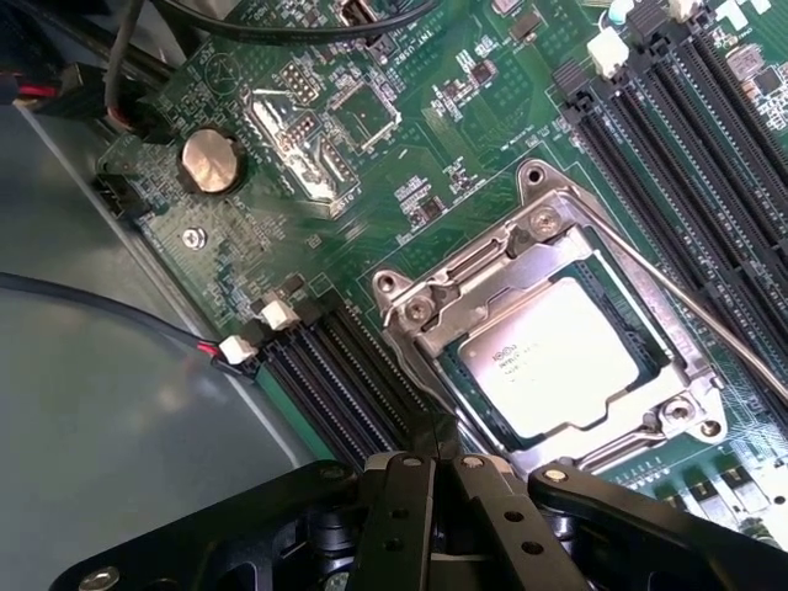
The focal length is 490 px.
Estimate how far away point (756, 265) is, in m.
0.133
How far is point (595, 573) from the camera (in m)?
0.089
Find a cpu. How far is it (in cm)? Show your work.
Pixel: (560, 358)
Edge pixels: (495, 406), (611, 325)
Span in pixels = sqrt((611 - 495)^2 + (406 - 325)^2) = 141 px
Physical span ≈ 4.3 cm
Depth = focal length * physical span / span in pixels = 490 * 4.3 / 141 = 14.9 cm
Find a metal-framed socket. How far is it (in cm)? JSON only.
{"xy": [425, 308], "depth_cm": 15.3}
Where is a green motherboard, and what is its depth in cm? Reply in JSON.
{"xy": [408, 137], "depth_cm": 14.8}
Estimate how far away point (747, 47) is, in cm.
12.3
